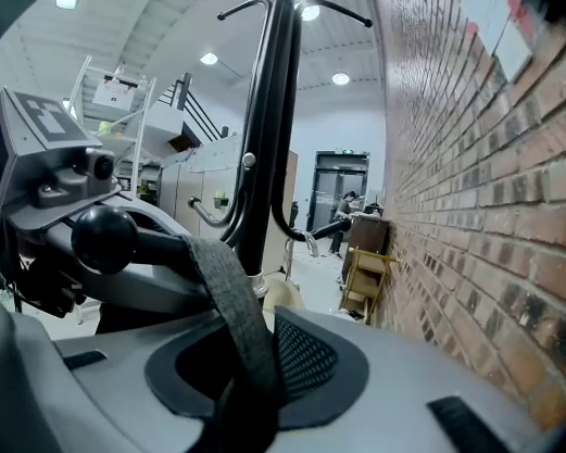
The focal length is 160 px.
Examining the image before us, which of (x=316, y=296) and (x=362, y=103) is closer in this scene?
(x=316, y=296)

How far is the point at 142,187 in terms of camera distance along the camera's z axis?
246.7 centimetres

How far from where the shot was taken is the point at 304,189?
13.476 ft

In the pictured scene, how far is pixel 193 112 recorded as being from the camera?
2541mm

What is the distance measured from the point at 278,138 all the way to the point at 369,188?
3911mm

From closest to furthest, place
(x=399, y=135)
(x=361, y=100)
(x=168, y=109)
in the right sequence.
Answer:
(x=399, y=135) < (x=168, y=109) < (x=361, y=100)

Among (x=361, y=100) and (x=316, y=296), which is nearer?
(x=316, y=296)

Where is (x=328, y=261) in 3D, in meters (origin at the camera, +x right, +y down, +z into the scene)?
(0.777, 0.586, 2.719)

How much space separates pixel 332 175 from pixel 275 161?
4.041 metres

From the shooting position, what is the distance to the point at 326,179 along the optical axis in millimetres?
3907

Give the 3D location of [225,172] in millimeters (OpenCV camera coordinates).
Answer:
(-593, -571, 1594)

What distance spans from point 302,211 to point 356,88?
344.2 cm

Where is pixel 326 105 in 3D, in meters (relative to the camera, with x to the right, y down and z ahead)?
(1.168, -3.079, 3.633)

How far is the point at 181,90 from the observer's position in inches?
81.75

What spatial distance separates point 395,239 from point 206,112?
390.2 cm

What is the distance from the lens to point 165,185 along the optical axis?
91.69 inches

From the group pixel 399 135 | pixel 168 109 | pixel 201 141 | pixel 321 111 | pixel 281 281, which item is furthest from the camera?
pixel 321 111

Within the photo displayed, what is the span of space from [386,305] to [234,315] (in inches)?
51.16

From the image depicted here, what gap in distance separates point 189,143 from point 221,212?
205.2 centimetres

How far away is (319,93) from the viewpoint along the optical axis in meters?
3.642

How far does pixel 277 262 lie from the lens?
7.083 feet

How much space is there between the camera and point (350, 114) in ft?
11.242

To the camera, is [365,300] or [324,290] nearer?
[365,300]
